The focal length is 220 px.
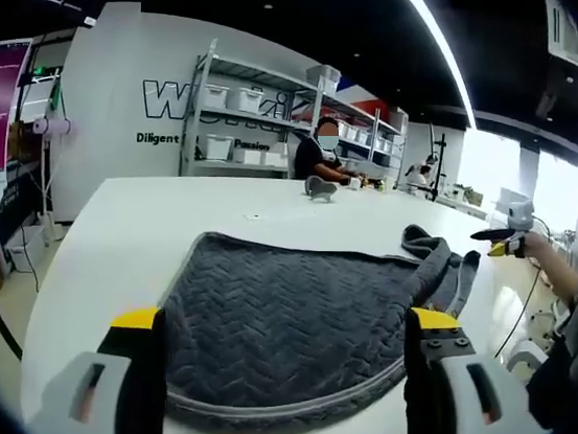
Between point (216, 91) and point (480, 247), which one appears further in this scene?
point (216, 91)

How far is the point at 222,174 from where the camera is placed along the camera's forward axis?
268.4 centimetres

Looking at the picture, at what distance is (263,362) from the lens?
0.554 ft

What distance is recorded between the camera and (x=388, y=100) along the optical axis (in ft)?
14.601

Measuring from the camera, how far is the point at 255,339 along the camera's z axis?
19.6cm

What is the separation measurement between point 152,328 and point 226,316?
0.499 feet

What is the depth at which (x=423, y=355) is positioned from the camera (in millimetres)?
63

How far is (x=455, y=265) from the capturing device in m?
0.414

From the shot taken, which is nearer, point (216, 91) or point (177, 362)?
point (177, 362)

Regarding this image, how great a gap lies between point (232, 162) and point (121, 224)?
76.61 inches

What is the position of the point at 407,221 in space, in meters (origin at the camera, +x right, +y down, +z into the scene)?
(0.483, 0.019, 0.811)

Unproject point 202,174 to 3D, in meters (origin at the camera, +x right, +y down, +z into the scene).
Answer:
(-1.060, -0.517, 2.508)

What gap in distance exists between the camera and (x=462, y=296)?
28.8 cm

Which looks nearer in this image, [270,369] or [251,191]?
[270,369]

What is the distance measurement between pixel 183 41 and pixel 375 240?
9.427 ft

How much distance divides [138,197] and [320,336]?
2.155 ft

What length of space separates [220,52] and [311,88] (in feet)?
4.246

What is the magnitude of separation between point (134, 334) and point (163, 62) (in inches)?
111.22

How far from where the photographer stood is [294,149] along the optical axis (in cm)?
191.0

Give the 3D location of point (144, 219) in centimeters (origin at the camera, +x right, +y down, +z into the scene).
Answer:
(-34.2, 0.7, 44.2)

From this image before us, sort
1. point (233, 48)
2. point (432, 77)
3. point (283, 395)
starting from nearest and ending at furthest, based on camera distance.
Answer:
point (283, 395) → point (233, 48) → point (432, 77)

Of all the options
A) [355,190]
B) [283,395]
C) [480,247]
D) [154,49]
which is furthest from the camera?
[154,49]

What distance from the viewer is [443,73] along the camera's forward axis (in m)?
2.486
